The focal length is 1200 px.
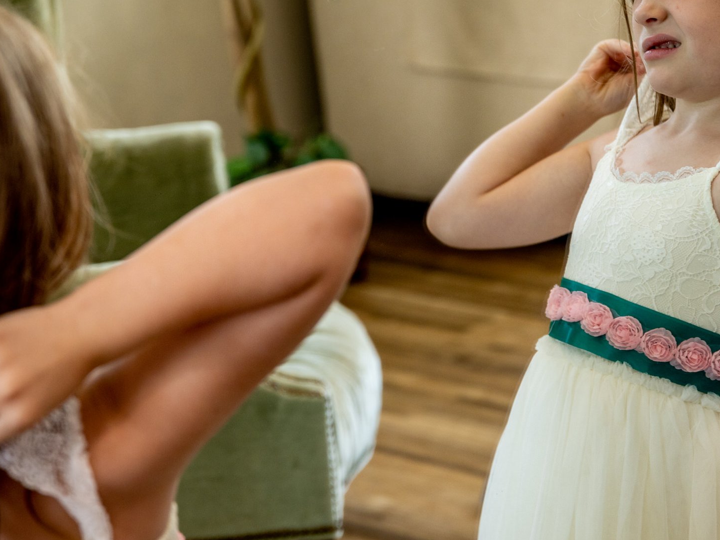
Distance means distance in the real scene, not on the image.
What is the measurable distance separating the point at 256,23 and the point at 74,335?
7.90ft

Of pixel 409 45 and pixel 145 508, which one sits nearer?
pixel 145 508

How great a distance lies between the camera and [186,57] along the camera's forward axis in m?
3.30

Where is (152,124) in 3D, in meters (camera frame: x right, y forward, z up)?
(-0.56, 3.23, 0.39)

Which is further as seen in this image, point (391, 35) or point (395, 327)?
point (391, 35)

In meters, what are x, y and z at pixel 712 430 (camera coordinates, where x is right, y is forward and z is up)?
(0.30, 1.01, -0.13)

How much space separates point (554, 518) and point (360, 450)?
597 mm

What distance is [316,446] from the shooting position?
4.93 ft

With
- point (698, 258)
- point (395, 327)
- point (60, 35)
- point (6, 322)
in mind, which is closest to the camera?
point (6, 322)

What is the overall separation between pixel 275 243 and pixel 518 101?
7.94 feet

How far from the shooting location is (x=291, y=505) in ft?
5.01

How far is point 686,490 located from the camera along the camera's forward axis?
39.5 inches

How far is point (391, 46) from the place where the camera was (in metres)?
3.22

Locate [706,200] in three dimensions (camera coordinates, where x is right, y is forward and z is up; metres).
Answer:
(0.29, 0.99, 0.06)

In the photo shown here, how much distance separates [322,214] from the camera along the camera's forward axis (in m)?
0.68

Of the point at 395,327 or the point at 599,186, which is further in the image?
the point at 395,327

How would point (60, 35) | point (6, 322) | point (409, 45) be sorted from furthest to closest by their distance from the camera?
1. point (409, 45)
2. point (60, 35)
3. point (6, 322)

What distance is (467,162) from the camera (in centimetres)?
119

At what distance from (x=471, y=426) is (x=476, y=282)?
0.74 metres

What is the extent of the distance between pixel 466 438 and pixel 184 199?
2.27ft

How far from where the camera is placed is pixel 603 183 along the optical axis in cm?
109

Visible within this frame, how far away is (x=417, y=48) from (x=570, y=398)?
7.27 feet

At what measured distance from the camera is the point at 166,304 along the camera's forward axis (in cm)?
66
